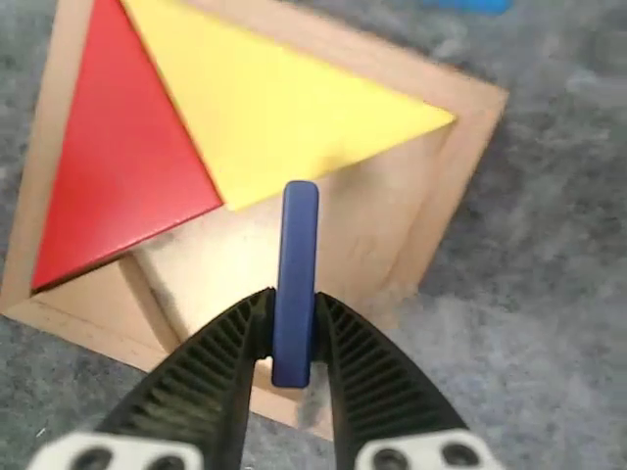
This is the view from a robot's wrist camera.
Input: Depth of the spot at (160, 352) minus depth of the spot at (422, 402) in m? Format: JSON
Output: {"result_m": 0.06}
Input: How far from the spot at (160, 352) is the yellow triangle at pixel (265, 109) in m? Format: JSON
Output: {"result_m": 0.09}
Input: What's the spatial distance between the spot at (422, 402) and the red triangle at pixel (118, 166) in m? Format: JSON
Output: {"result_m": 0.11}
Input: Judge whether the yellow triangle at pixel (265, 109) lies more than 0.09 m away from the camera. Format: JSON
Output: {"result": true}
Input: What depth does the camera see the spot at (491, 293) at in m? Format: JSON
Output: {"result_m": 0.14}
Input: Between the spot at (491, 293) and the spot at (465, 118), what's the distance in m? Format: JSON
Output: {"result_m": 0.06}
